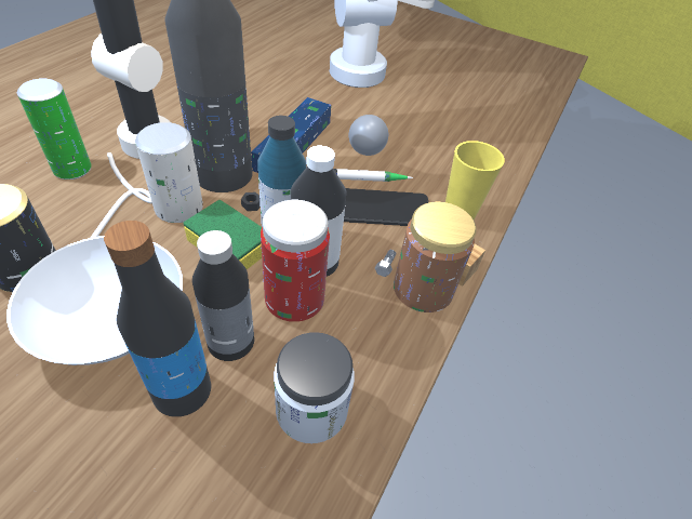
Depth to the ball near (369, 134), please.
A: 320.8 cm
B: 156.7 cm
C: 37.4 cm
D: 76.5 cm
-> D
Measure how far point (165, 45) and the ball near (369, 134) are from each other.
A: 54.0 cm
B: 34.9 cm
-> A
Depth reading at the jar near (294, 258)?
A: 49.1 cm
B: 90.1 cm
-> A
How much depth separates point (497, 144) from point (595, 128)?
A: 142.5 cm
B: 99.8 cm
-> A
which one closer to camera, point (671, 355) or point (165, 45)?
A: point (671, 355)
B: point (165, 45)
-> B
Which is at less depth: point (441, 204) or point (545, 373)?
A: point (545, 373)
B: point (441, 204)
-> B
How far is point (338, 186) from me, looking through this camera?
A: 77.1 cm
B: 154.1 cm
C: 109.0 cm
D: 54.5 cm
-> D
